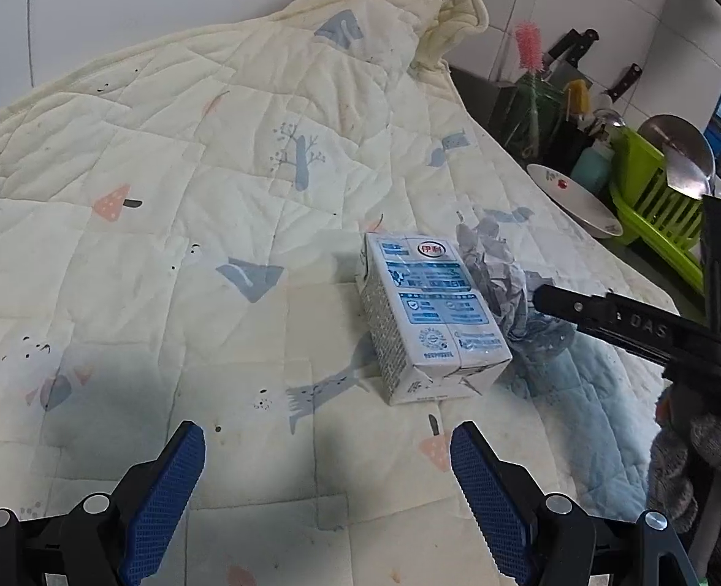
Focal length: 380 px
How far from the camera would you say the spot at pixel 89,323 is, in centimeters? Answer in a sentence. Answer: From where the picture was taken, the spot at pixel 89,323 is about 18.1 centimeters away.
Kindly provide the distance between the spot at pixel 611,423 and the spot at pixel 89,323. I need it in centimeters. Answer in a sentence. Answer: A string stretched from the spot at pixel 611,423 to the spot at pixel 89,323 would measure 37.4 centimeters.
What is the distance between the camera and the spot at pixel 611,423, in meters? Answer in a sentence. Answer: In this image, the depth of the spot at pixel 611,423 is roughly 0.238 meters.
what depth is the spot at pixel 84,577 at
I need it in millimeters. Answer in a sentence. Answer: From the viewpoint of this photo, the spot at pixel 84,577 is 39 millimeters away.
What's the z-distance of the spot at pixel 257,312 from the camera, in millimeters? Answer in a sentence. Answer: In camera coordinates, the spot at pixel 257,312 has a depth of 230 millimeters.
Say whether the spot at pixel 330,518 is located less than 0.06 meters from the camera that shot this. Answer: no
